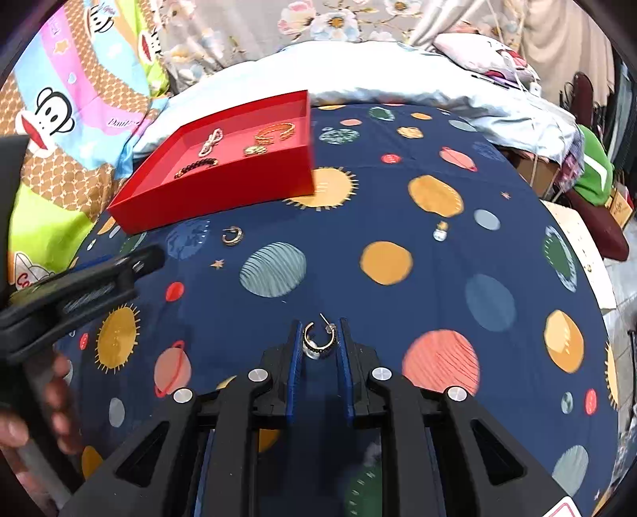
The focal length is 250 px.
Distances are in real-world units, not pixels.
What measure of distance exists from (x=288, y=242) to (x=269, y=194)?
0.057m

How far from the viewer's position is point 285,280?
0.552 ft

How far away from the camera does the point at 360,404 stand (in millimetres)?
69

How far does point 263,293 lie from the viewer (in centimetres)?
16.5

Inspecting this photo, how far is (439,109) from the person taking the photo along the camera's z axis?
35.2 centimetres

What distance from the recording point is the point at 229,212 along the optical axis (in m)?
0.219

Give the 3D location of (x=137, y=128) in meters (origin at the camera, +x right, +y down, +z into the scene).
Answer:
(-0.482, -0.369, 0.438)

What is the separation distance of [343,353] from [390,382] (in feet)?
0.081

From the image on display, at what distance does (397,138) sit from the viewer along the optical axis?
0.272 m

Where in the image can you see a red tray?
(223,187)

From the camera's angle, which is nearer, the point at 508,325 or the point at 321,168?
the point at 508,325

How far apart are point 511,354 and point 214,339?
192 mm

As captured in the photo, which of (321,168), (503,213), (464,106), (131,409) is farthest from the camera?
(464,106)

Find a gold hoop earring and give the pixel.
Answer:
[232,236]

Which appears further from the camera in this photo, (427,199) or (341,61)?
(341,61)

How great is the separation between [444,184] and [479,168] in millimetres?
72

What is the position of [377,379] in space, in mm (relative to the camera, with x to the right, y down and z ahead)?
(19, 38, 76)

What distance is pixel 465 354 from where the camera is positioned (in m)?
0.118

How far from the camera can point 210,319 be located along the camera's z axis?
15.8cm
